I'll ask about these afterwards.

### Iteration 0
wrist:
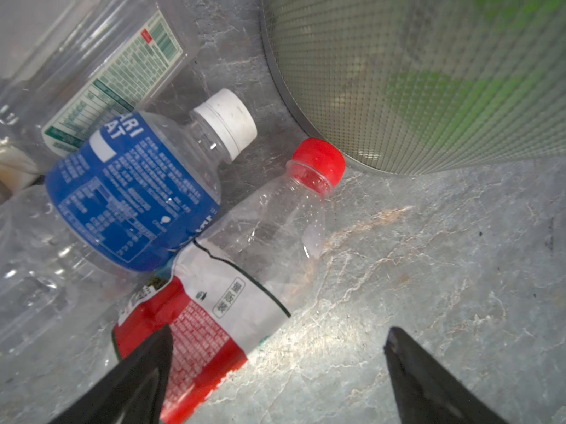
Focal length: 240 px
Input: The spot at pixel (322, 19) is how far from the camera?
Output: Approximately 110 mm.

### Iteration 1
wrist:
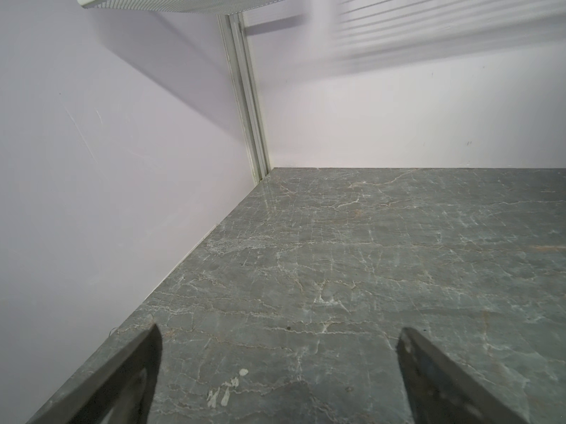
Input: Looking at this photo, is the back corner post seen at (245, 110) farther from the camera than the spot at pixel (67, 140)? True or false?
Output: true
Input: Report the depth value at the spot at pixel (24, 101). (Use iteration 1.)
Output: Approximately 220 mm.
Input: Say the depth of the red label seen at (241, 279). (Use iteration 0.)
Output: 110 mm from the camera.
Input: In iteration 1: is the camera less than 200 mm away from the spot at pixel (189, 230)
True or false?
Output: false
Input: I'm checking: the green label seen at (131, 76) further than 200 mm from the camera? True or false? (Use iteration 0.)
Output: false
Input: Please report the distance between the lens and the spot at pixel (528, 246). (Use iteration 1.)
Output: The camera is 268 mm from the spot at pixel (528, 246).
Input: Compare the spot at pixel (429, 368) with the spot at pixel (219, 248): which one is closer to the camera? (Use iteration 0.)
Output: I'd say the spot at pixel (429, 368).
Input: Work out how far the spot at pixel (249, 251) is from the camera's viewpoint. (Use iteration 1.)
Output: It's roughly 337 mm from the lens.
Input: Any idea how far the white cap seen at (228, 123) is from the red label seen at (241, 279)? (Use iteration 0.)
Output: Somewhere around 72 mm.
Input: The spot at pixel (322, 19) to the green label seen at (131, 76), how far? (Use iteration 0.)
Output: About 93 mm.
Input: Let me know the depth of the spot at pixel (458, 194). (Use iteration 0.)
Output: It's 215 mm away.
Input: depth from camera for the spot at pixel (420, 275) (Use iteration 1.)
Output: Maybe 260 mm.
